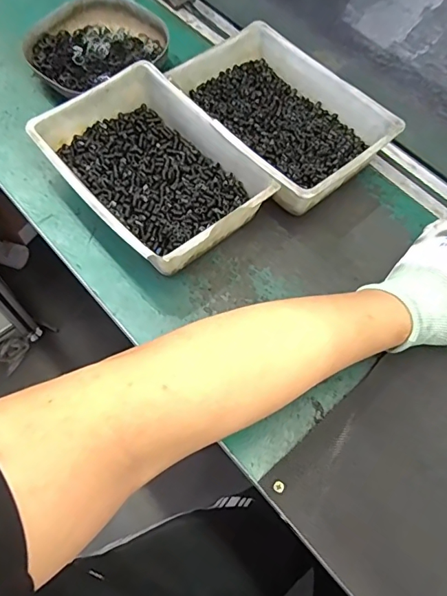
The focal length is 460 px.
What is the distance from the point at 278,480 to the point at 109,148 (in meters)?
0.337

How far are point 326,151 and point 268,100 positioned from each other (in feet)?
0.292

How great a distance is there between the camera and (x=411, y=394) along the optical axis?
367mm

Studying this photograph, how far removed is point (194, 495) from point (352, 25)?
0.932 metres

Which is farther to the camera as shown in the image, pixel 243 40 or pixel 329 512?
pixel 243 40

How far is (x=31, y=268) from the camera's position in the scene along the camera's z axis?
118.9 centimetres

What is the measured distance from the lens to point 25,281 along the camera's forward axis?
3.739 ft

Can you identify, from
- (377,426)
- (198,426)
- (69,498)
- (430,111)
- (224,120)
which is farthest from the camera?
(430,111)

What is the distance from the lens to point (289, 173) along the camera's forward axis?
444mm

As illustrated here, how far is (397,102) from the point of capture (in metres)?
0.517

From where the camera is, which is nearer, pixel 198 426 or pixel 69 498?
pixel 69 498

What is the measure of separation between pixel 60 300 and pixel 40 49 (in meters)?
0.620

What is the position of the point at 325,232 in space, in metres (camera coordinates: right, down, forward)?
(0.098, -0.063, 0.439)

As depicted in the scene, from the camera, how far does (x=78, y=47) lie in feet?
1.730

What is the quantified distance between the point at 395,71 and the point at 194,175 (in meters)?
0.289

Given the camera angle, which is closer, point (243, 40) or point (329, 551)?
point (329, 551)

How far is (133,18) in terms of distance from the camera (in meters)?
0.542

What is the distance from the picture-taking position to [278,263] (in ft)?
1.398

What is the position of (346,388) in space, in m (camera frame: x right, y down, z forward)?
(0.101, 0.074, 0.375)

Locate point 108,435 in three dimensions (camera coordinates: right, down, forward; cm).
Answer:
(-5.5, 6.7, 22.1)

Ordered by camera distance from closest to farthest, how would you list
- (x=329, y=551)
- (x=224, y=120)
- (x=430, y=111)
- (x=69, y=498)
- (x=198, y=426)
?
(x=69, y=498), (x=198, y=426), (x=329, y=551), (x=224, y=120), (x=430, y=111)

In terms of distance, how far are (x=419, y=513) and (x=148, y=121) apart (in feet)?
1.416

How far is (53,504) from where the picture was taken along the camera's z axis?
7.82 inches
